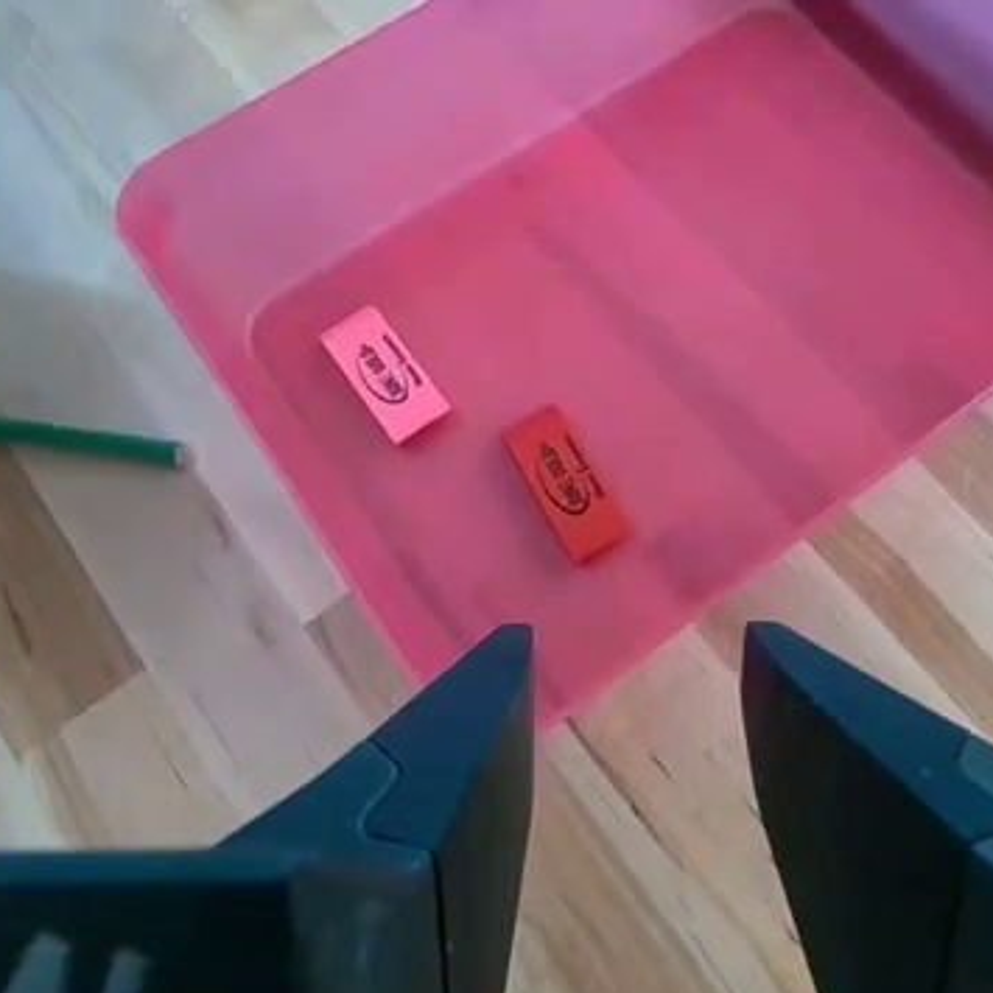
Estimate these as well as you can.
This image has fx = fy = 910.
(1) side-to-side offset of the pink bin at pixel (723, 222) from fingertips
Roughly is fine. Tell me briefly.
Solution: 2 in to the right, roughly.
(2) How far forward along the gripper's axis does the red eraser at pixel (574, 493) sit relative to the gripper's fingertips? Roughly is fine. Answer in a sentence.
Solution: The red eraser at pixel (574, 493) is 6 in ahead.
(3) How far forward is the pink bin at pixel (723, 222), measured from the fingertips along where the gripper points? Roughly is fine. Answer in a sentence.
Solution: I'd say 9 in.
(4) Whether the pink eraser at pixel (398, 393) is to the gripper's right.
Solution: no
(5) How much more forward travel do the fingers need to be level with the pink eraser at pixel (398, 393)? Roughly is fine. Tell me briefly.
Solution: Still 7 in.
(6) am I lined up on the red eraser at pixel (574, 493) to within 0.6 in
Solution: no
